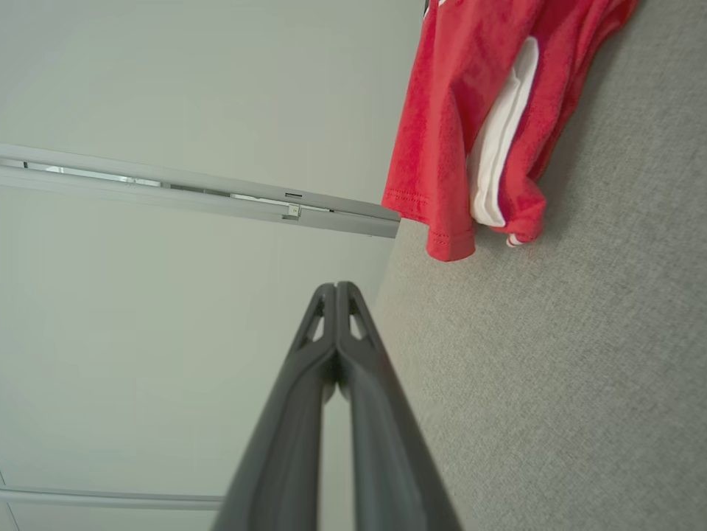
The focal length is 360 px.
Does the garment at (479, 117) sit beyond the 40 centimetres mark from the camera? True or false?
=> False
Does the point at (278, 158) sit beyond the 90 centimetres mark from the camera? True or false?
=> False
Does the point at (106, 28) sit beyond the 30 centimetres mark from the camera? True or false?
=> True
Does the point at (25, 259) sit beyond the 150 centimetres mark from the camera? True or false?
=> False
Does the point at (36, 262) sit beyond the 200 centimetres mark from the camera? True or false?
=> False
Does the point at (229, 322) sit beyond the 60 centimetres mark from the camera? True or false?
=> True
